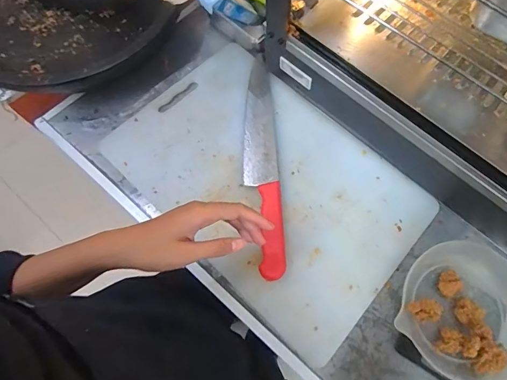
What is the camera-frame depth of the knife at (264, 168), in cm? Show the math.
Edges: (254, 58), (273, 280)
Real size parallel to the image plane ≈ 33.3 cm
Size in pixels = √((273 - 254)² + (280 - 58)²) = 223 px
Focal length ≈ 380 px
Distance = focal length · real size / size in pixels = 380 · 33.3 / 223 = 56.7 cm
